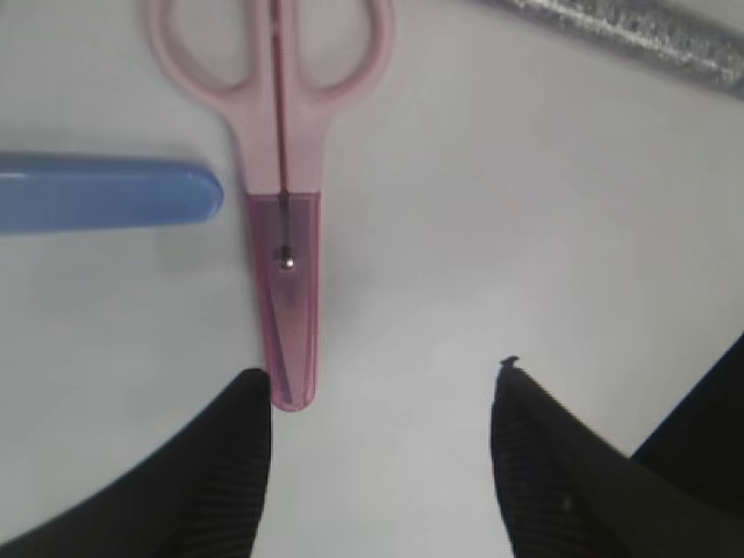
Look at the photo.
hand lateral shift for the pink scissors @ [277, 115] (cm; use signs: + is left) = +2.5
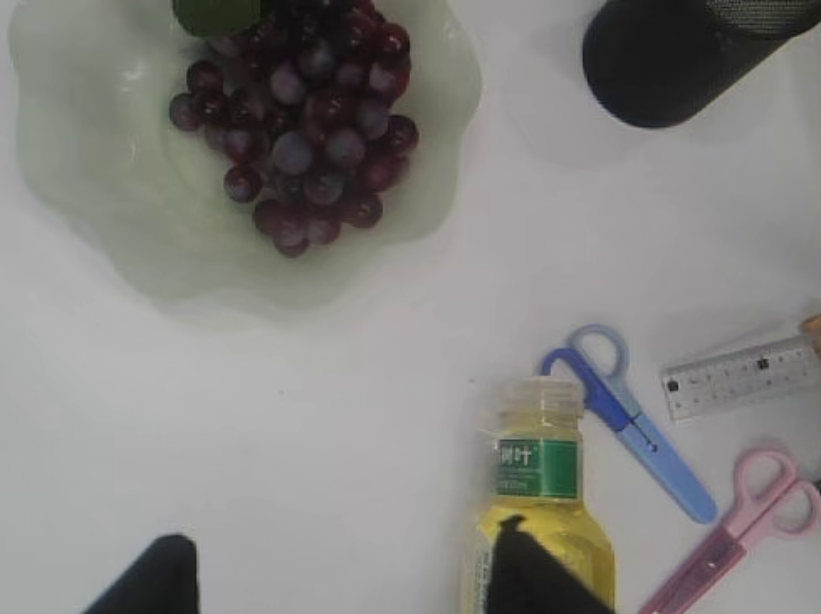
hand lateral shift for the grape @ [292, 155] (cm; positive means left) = +2.1
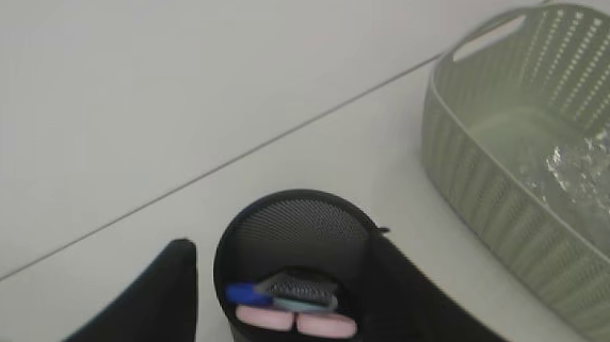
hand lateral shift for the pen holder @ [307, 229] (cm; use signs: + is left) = -1.7
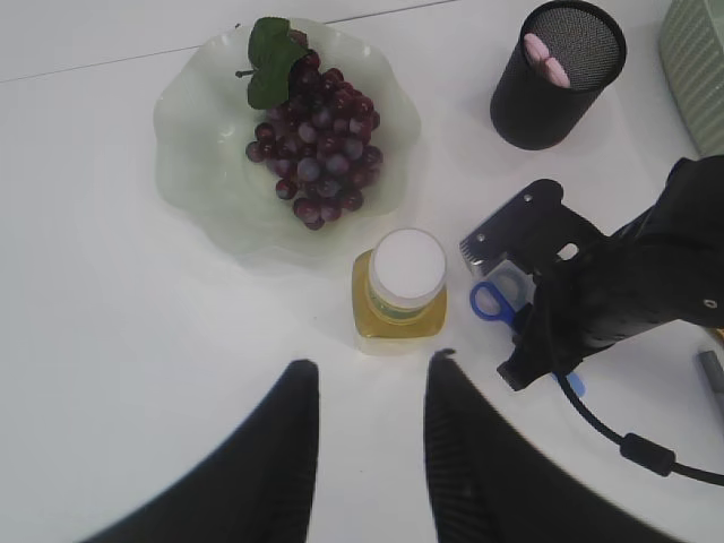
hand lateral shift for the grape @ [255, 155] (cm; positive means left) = +9.9
